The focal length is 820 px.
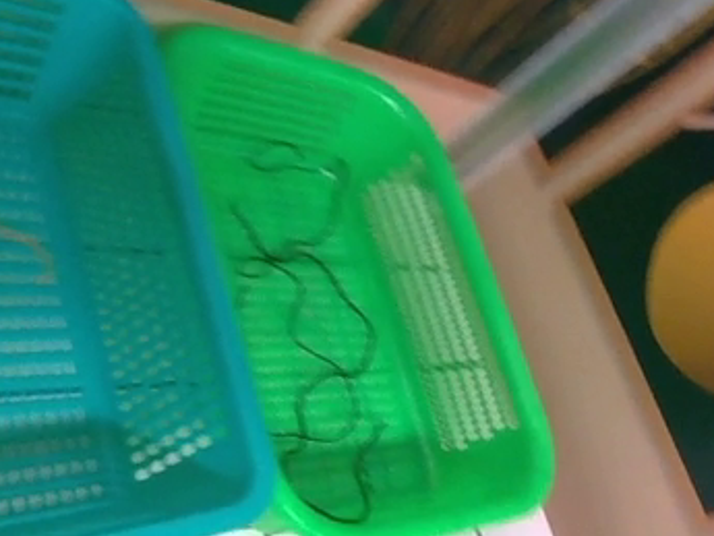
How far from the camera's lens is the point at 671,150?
2.336 ft

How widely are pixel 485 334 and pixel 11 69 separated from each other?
386 mm

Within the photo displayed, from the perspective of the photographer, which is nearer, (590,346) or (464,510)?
(464,510)

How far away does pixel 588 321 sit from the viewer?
759 mm

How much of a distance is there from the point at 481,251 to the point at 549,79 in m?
0.212

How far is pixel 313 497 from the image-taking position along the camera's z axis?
0.553 m

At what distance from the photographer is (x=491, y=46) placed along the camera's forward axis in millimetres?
729

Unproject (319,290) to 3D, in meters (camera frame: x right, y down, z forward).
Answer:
(-0.030, 0.019, 0.661)

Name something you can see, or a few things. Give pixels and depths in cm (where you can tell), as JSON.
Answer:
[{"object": "green basket", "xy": [520, 433], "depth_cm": 60.6}, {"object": "black cable", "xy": [313, 319]}]

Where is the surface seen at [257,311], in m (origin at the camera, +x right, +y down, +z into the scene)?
(-0.073, 0.033, 0.608)

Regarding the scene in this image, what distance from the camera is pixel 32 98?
552 millimetres

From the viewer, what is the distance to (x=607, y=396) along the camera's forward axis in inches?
29.13

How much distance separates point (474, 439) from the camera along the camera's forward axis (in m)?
0.632

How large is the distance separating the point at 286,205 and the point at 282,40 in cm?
13.2

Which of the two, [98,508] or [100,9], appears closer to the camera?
[98,508]

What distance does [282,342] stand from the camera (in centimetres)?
60.7

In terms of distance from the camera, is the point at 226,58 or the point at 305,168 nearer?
the point at 226,58

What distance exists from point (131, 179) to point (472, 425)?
31.8 centimetres
